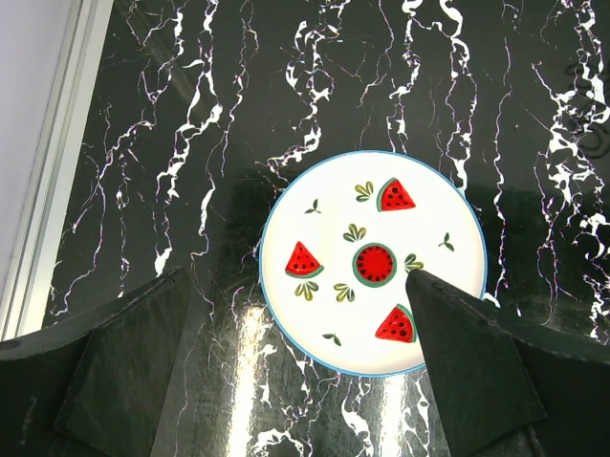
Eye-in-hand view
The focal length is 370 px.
[request] For this image, determine the depth of point column 253, row 150. Report lengths in millimetres. Answer in JSON.
[reply] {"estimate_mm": 383}
[request] Which of point column 283, row 320 and point column 482, row 392 is the camera farther from? Answer in JSON.
[reply] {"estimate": "point column 283, row 320"}
[request] Please tell me the depth of point column 326, row 119 as seen from the camera. Report lengths in millimetres. Answer in JSON.
[reply] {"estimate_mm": 384}
[request] Between point column 283, row 320 and point column 253, row 150, what's the distance, in millimetres? Answer in JSON.
[reply] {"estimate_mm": 173}
